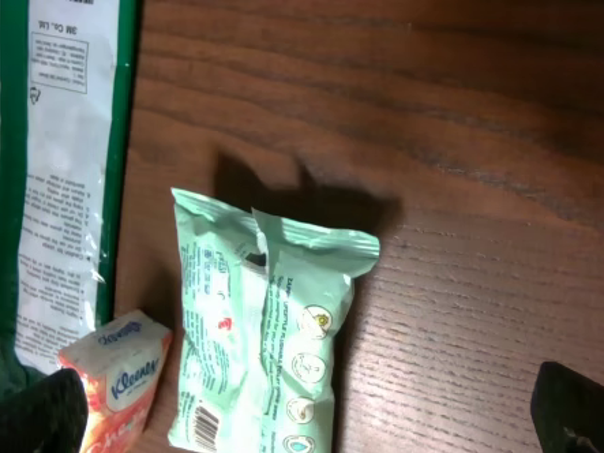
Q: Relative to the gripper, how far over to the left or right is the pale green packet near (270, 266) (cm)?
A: left 1.1
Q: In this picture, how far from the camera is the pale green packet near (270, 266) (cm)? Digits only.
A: 15.5
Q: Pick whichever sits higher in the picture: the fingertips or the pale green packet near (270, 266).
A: the pale green packet near (270, 266)
